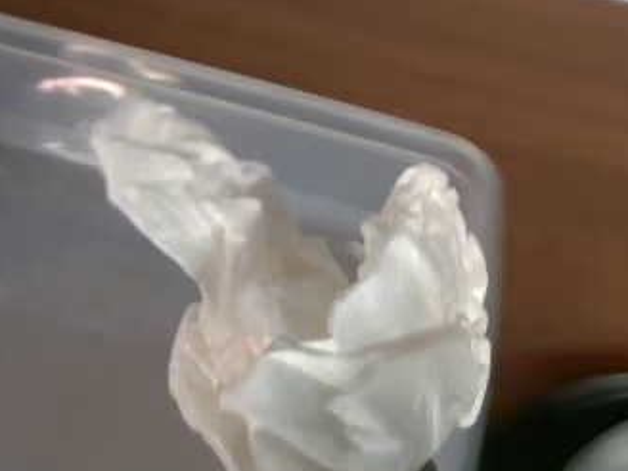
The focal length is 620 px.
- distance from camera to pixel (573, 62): 423 mm
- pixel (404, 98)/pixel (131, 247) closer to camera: pixel (131, 247)
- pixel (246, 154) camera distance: 312 mm
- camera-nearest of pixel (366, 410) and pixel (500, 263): pixel (366, 410)
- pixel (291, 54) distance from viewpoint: 409 mm
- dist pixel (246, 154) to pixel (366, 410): 245 mm
